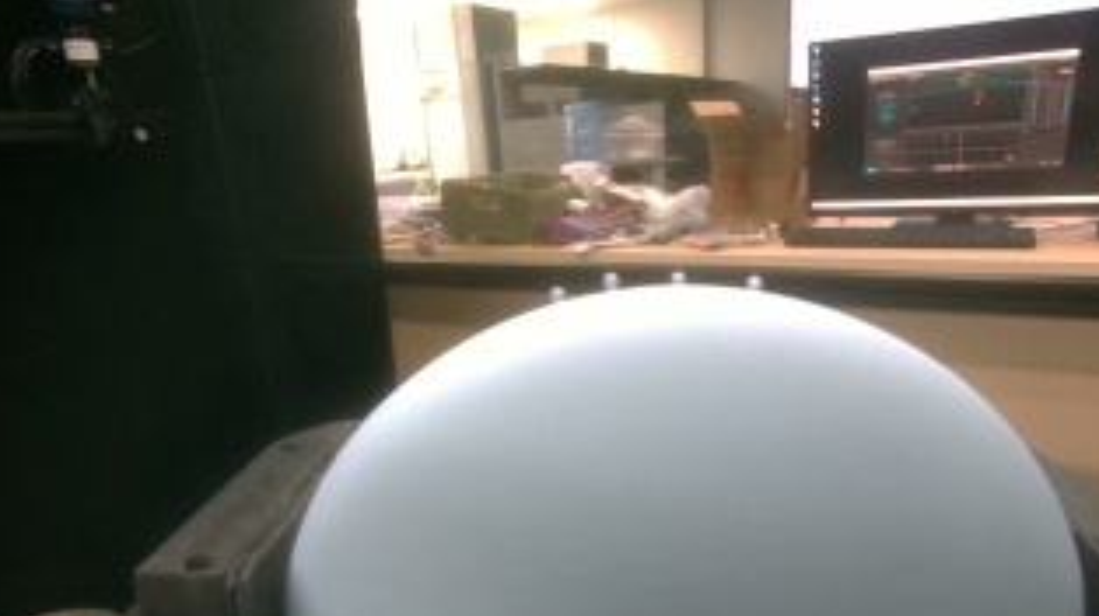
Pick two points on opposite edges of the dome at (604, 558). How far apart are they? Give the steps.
Actual span ≈ 7.3 cm
Edges: (292, 558), (1076, 558)
Span in pixels = 1076 − 292 = 784 px
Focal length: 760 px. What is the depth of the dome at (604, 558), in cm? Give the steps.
Depth = focal length × actual span ÷ span in pixels = 760 × 7.3 ÷ 784 = 7.1 cm
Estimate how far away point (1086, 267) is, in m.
0.880
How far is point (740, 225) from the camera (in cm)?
164.7
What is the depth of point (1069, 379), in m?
1.295
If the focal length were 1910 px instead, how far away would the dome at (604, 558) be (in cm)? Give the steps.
Depth = focal length × actual span ÷ span in pixels = 1910 × 7.3 ÷ 784 = 17.8 cm
